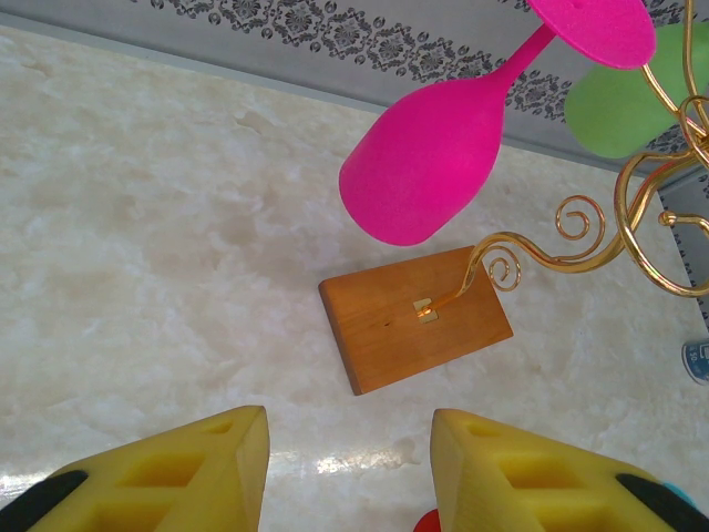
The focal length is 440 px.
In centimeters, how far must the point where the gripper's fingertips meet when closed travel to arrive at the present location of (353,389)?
34.8

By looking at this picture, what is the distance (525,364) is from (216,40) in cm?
53.9

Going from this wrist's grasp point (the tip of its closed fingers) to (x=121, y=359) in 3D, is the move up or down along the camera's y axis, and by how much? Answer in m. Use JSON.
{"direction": "down", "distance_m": 0.042}

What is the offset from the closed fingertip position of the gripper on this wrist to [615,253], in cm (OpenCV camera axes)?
(17.0, -4.5, 18.2)

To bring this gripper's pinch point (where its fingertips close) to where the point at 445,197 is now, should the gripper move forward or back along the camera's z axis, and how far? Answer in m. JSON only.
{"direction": "forward", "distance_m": 0.162}

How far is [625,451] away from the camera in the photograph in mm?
542

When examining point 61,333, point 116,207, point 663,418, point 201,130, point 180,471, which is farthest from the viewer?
point 663,418

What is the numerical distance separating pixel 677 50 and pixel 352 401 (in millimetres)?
386

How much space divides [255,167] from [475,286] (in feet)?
0.952

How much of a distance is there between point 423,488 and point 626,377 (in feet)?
1.159

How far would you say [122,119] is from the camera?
1.470 feet

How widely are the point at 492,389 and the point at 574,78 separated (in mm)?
446

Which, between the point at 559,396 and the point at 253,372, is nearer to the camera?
the point at 253,372

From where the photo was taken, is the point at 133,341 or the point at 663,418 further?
the point at 663,418

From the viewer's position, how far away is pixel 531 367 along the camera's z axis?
53.3 cm

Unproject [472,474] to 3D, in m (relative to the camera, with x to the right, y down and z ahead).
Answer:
(0.019, 0.031, 0.066)

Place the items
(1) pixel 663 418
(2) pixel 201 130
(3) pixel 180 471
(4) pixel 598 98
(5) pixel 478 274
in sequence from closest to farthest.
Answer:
1. (3) pixel 180 471
2. (4) pixel 598 98
3. (2) pixel 201 130
4. (5) pixel 478 274
5. (1) pixel 663 418

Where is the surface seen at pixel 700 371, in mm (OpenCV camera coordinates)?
(518, 149, 631)

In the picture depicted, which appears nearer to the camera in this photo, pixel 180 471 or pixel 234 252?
pixel 180 471

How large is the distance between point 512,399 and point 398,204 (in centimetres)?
34.8

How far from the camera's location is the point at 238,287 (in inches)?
16.97

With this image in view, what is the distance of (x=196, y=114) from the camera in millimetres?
483

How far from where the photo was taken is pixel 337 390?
43.1 cm

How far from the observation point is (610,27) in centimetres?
17.2

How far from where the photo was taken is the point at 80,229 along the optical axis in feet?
1.292

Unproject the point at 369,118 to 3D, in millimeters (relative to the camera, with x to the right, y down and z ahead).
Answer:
(30, -203, 582)

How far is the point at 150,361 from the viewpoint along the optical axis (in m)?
0.377
